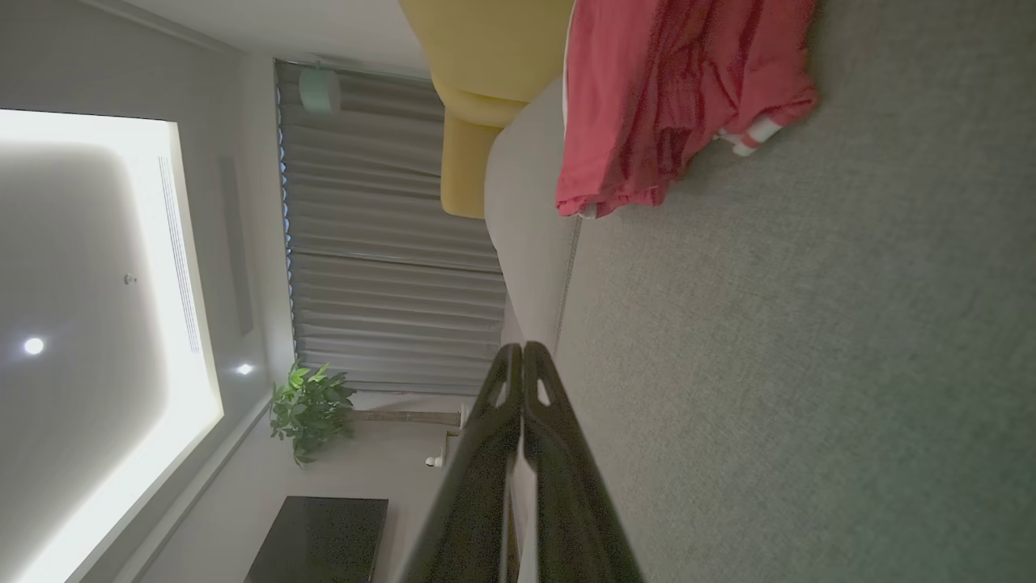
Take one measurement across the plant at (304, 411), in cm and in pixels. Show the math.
Actual span ≈ 70.7 cm
Opposite edges: (271, 435), (344, 384)
Apparent span = √((344 − 271)² + (435 − 384)²) = 89 px
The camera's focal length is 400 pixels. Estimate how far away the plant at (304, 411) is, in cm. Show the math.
Depth = focal length × actual span / apparent span = 400 × 70.7 / 89 = 317.8 cm
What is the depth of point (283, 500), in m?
2.87
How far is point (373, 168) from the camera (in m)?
3.45
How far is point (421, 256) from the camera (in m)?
3.79
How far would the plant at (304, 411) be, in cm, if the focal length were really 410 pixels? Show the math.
Depth = focal length × actual span / apparent span = 410 × 70.7 / 89 = 325.7 cm
